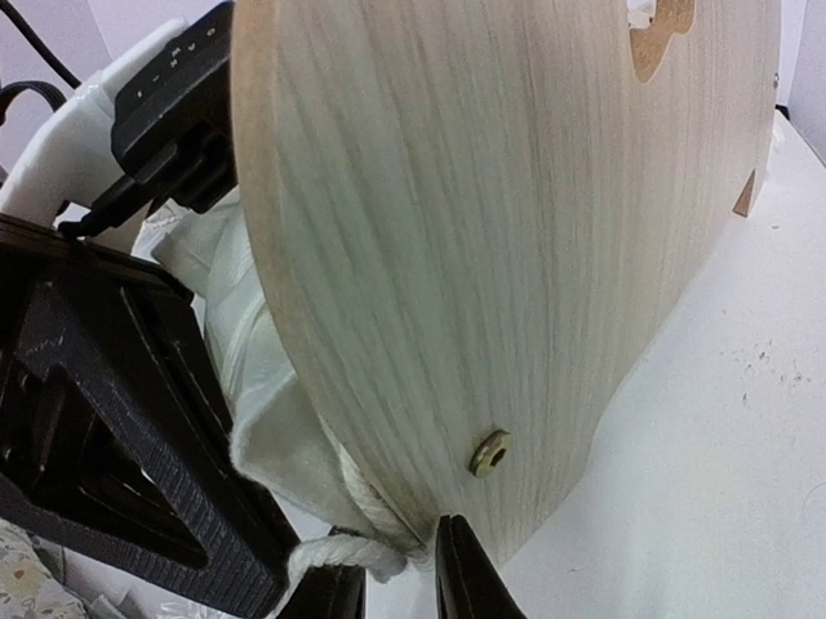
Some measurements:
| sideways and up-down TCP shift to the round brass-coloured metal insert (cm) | 2 right; 2 up |
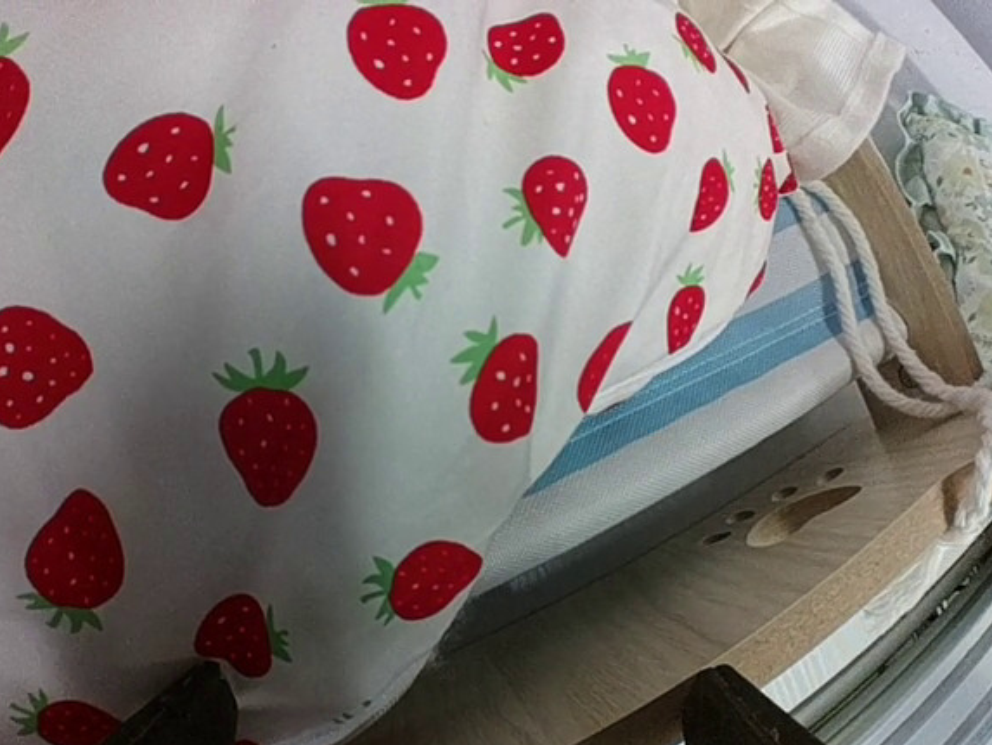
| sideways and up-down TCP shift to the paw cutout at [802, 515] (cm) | 9 right; 0 up |
